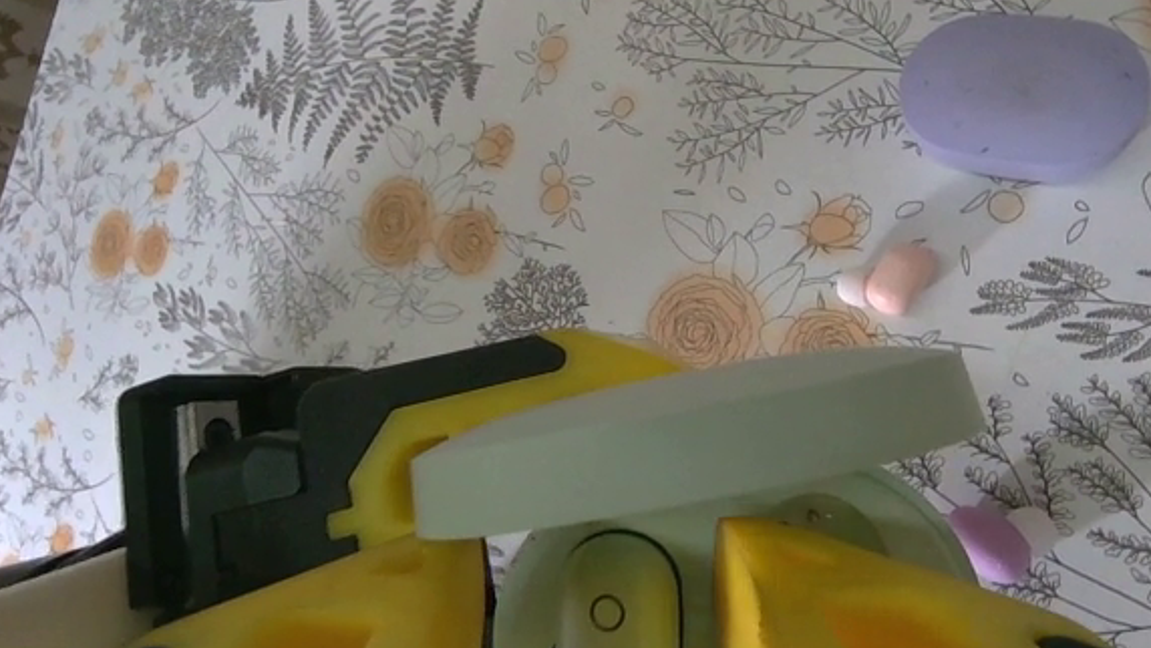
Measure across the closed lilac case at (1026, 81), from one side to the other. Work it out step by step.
Actual size ≈ 4.2 cm
Opposite edges: (1022, 179), (1029, 16)
Size in pixels = √((1029 - 1022)² + (179 - 16)²) = 163 px
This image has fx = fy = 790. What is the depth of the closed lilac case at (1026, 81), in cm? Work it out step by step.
Depth = focal length × actual size / size in pixels = 790 × 4.2 / 163 = 20.4 cm
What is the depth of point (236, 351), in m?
0.375
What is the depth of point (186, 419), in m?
0.124
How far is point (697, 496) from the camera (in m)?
0.064
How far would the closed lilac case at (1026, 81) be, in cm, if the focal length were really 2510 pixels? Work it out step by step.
Depth = focal length × actual size / size in pixels = 2510 × 4.2 / 163 = 64.7 cm
